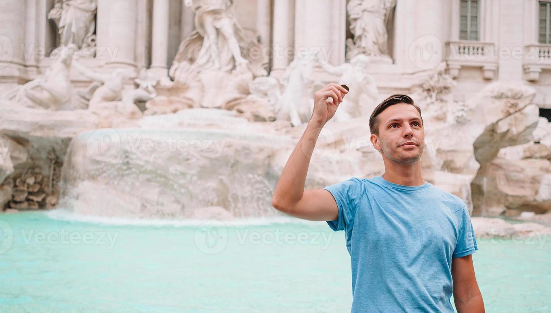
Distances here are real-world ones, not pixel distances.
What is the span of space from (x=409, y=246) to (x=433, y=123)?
868 cm

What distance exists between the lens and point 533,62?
16316 millimetres

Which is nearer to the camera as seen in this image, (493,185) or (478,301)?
(478,301)

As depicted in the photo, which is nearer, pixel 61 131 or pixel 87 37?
pixel 61 131

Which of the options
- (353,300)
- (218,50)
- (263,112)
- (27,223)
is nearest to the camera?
(353,300)

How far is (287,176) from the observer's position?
1585 mm

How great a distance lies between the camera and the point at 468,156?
372 inches

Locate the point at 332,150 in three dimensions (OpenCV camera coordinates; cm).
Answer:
(92, -9, 888)

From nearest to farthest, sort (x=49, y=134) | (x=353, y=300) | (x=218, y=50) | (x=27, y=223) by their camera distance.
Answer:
(x=353, y=300), (x=27, y=223), (x=49, y=134), (x=218, y=50)

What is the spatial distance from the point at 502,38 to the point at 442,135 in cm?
853

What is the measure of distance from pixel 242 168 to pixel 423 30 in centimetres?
904

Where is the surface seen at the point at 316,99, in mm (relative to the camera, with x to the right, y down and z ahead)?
(120, -167, 1609)

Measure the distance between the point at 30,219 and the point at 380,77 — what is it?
33.3 feet

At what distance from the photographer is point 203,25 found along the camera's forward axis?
15.3 metres

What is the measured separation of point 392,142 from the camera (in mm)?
1657

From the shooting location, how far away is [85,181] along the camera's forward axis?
29.8 feet

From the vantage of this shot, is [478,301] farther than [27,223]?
No

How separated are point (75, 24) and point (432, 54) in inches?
402

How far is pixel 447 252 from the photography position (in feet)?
5.35

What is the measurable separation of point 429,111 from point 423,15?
6106mm

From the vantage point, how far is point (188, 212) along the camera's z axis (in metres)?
8.63

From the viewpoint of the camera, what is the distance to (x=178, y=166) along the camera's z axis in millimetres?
8606

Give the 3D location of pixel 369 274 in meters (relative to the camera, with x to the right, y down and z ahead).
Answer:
(0.27, 0.34, 1.60)
